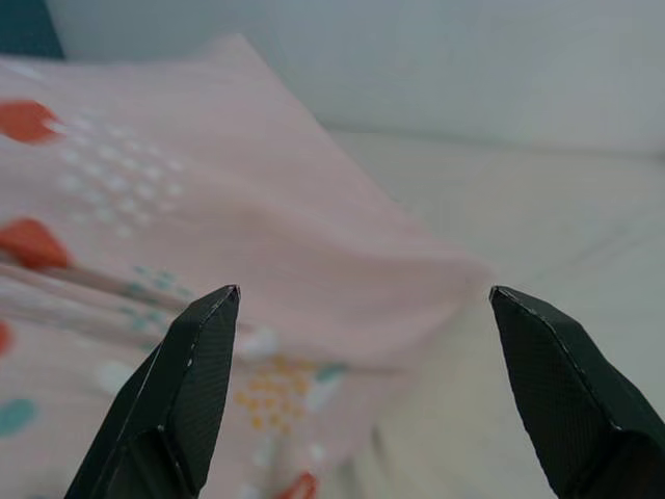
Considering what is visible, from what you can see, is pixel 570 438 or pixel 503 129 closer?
pixel 570 438

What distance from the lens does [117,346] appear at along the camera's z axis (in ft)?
0.628

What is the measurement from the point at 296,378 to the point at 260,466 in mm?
64

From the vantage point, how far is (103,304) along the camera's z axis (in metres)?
0.208

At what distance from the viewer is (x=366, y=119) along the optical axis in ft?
2.900

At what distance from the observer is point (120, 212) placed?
0.221m

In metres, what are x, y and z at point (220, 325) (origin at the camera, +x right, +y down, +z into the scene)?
(-0.026, 0.019, 0.098)

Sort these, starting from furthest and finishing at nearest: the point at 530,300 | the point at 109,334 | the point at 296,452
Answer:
the point at 296,452 > the point at 109,334 > the point at 530,300

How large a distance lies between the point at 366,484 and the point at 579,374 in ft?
0.811

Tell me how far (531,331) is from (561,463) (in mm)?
26

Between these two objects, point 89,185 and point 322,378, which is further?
point 322,378

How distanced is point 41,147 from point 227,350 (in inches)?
6.38

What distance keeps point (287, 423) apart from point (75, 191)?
0.662 feet

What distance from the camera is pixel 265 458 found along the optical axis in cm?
28.0

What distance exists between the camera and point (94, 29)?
82.0 cm

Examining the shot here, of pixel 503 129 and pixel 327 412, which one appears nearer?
pixel 327 412

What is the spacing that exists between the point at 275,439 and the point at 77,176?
0.206 m

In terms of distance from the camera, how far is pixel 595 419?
0.228 ft

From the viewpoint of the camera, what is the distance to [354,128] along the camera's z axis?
0.897m

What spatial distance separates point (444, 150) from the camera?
0.860 metres

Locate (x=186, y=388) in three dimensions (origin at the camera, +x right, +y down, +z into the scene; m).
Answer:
(-0.025, 0.025, 0.074)

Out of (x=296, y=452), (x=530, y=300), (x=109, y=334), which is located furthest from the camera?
(x=296, y=452)

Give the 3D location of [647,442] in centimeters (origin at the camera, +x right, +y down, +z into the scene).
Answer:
(4.8, 3.0, 6.4)
